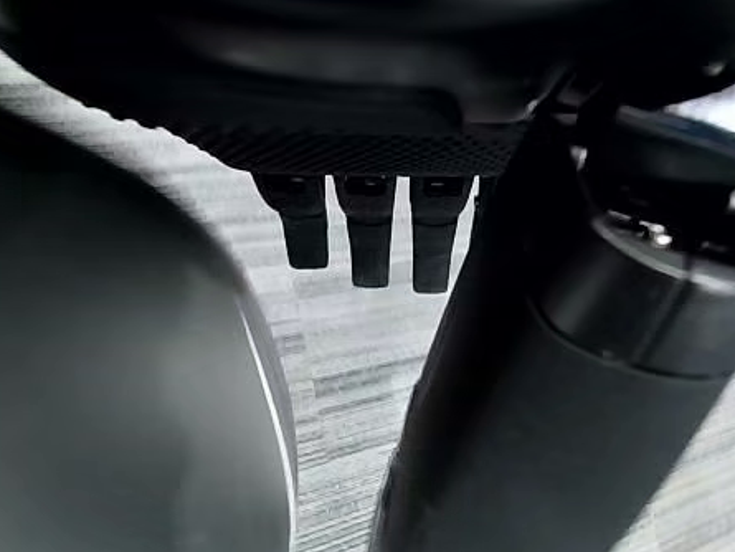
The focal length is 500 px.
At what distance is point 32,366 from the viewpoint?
0.18 m

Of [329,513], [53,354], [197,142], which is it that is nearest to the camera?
[197,142]

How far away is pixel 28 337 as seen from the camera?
158 mm

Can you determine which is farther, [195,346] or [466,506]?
[195,346]

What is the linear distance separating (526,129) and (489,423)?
36 mm

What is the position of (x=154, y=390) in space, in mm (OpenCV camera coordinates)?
(-68, 37, 169)

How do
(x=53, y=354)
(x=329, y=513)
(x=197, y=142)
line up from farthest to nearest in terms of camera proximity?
1. (x=329, y=513)
2. (x=53, y=354)
3. (x=197, y=142)

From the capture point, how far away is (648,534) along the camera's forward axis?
0.72m

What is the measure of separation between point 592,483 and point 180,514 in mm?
141

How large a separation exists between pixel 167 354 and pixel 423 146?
0.451 feet

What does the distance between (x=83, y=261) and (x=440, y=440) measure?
15.1cm

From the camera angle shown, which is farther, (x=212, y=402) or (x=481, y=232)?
(x=212, y=402)

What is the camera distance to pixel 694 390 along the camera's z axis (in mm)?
51

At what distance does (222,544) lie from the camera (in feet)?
0.55

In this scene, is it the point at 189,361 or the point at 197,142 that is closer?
the point at 197,142

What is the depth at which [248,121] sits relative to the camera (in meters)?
0.07

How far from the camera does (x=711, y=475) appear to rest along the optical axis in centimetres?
76.1

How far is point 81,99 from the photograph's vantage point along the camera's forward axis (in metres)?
0.07

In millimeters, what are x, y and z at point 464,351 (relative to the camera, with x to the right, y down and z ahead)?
(12, 9, 61)

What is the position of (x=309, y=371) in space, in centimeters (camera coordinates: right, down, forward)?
(-6.5, 11.0, 59.0)

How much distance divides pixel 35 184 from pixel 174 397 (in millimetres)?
88

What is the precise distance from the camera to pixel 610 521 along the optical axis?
0.06 metres
